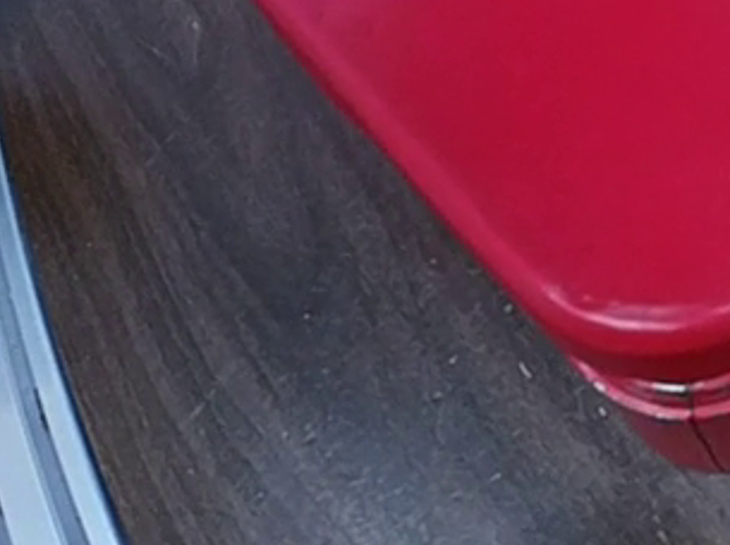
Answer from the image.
Operator: Give the 3D distance separating the surface at (599, 331) and the surface at (429, 457).
Robot: 8.8 centimeters
Operator: What's the depth of the surface at (429, 457) in this frame?
Robot: 17.1 centimeters
Operator: does the surface at (230, 359) sit closer to the lens than the surface at (621, 75) does
Answer yes or no.
Robot: no
Operator: Say the depth of the surface at (714, 156).
Robot: 9.2 centimeters
Operator: Farther one, the surface at (259, 479) or the surface at (599, 331)?
Robot: the surface at (259, 479)
Operator: How far off is the surface at (520, 323) from whoever took this picture?
Robot: 17.3 centimeters
